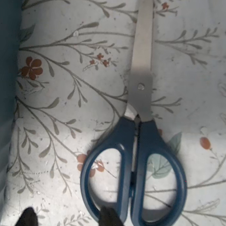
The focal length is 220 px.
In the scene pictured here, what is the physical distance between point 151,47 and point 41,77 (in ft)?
0.253

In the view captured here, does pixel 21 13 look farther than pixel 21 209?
No

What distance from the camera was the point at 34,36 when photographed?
0.144 metres

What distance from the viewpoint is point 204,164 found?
6.37 inches

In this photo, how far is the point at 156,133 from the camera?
0.488 ft

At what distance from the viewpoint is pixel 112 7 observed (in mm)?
144

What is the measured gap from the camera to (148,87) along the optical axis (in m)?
0.148

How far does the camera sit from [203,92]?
15.4 cm

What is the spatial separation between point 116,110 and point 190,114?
4.8cm

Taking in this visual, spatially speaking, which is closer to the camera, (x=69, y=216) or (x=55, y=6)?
(x=55, y=6)

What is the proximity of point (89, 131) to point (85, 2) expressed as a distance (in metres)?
0.083

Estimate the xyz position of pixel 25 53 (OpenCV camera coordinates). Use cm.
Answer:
(-6.4, -4.0, 14.6)

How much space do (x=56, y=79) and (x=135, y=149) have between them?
0.070 m

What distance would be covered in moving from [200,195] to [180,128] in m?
0.045

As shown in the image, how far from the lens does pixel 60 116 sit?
0.506 ft

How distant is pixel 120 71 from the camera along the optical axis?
150 mm

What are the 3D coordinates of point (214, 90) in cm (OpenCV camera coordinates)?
(6.3, -1.4, 15.4)

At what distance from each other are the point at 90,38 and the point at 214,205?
0.134 meters

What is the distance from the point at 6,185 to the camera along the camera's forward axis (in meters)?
0.161

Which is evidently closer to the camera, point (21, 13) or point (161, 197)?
point (21, 13)

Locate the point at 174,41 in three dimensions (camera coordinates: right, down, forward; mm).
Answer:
(38, -44, 148)
